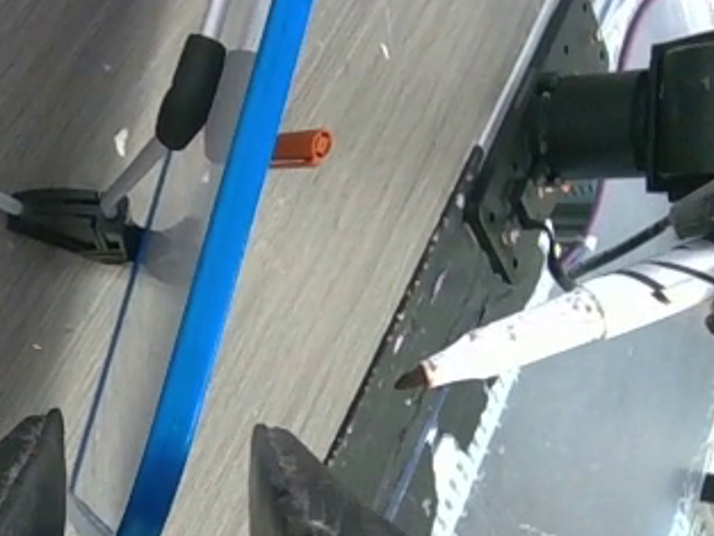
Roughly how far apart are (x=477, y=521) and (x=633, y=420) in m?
0.247

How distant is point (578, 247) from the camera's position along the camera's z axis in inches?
27.28

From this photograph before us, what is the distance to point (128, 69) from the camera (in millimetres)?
361

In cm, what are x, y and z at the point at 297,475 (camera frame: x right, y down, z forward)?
(-0.7, 2.4, 11.5)

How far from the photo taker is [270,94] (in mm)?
141

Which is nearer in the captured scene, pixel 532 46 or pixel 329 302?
pixel 329 302

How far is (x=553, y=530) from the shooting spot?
687 millimetres

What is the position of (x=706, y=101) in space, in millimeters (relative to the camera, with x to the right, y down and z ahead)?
(174, -84, 552)

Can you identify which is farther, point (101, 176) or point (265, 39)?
point (101, 176)

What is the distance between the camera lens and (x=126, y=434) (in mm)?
152

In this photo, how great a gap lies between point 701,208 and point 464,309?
15.92 inches

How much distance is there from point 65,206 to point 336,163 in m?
0.188

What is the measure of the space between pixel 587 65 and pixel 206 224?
58.5 cm

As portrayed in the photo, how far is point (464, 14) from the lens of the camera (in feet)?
1.871

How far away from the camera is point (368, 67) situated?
1.617ft

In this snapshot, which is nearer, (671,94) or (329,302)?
(329,302)

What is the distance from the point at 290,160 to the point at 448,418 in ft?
0.724

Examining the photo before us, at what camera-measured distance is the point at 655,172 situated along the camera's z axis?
0.581m

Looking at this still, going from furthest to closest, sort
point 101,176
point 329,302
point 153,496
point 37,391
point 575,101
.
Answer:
point 575,101, point 329,302, point 101,176, point 37,391, point 153,496

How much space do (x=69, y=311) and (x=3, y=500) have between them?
249mm

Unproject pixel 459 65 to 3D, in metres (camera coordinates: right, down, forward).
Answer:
(0.053, -0.111, 0.567)

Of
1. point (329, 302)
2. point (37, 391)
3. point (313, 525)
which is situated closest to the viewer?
point (313, 525)

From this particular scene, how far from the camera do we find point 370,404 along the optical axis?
505 millimetres
